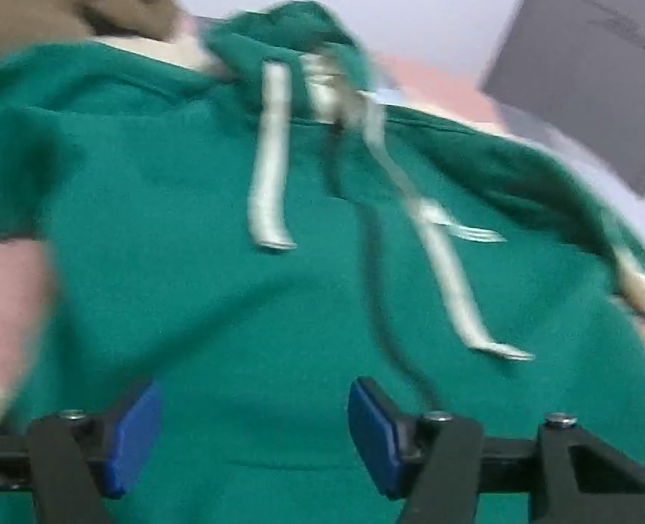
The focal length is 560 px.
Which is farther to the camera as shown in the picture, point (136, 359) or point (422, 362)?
point (422, 362)

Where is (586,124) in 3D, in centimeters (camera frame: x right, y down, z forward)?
(89.2, -45.9, 170.3)

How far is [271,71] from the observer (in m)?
0.50

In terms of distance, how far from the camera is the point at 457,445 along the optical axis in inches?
3.77

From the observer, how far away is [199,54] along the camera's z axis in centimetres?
70.3

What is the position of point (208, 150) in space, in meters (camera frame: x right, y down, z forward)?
(-0.087, -0.087, 0.427)

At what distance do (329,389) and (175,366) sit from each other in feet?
0.28

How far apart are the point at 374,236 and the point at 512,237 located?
0.17 meters

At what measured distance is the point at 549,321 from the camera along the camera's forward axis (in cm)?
42.3

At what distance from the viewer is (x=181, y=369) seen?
9.78 inches

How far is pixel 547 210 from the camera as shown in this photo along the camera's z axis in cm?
56.0

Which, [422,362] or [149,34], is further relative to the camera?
[149,34]

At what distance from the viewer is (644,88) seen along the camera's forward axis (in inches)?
58.65

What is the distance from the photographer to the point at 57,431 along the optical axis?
91mm

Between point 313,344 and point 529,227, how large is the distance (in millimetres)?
351

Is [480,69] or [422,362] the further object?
[480,69]

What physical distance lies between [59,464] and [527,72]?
2.20 meters

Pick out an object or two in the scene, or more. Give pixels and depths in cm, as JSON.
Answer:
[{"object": "green hoodie", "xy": [199, 210], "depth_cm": 34.2}]
